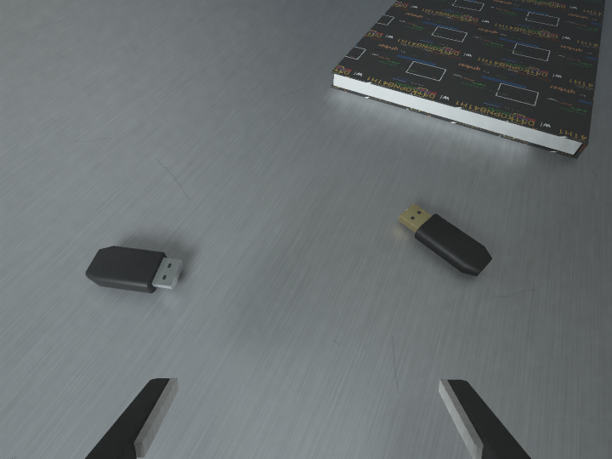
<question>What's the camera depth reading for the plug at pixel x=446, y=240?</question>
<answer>173 mm</answer>
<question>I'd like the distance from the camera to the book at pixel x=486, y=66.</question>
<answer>258 mm</answer>
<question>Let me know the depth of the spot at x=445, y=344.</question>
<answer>151 mm</answer>
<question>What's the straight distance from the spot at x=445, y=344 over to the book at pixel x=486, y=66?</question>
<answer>208 mm</answer>
